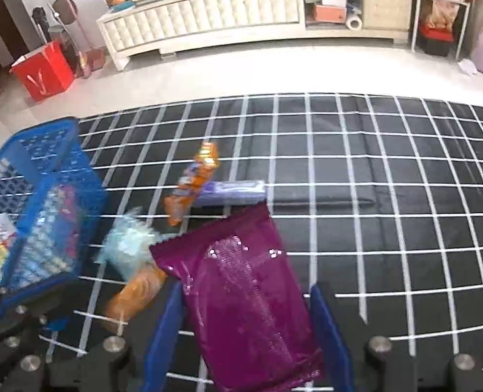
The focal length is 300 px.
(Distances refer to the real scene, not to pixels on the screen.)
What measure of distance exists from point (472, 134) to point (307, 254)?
327mm

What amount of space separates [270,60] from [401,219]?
122.9 centimetres

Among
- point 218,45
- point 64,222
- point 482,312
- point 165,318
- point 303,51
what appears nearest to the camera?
point 165,318

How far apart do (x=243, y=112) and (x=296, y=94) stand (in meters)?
0.093

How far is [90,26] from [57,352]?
2084mm

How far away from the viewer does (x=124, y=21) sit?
1332 millimetres

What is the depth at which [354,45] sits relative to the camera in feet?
4.309

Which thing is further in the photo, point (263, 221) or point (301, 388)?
point (301, 388)

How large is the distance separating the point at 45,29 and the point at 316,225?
218.6 centimetres

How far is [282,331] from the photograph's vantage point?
0.306 feet

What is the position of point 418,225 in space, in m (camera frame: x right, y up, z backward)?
(0.195, -0.031, -0.288)

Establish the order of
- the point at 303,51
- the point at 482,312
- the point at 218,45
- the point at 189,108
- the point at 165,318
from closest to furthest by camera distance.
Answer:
1. the point at 165,318
2. the point at 482,312
3. the point at 189,108
4. the point at 303,51
5. the point at 218,45

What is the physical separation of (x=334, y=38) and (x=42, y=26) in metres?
1.877

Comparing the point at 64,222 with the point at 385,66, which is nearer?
the point at 64,222

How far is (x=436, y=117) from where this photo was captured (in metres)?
0.379

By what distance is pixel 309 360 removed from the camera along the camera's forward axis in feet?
0.304

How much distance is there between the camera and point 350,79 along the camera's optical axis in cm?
115.2

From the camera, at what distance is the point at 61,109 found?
58.79 inches

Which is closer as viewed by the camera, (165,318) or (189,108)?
(165,318)

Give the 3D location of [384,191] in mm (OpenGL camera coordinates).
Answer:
(167, 6, -321)

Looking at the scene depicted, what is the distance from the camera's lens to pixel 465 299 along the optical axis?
22.7 cm

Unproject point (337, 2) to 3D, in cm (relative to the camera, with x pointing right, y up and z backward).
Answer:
(46.3, 95.3, -118.5)

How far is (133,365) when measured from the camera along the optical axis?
6.3cm
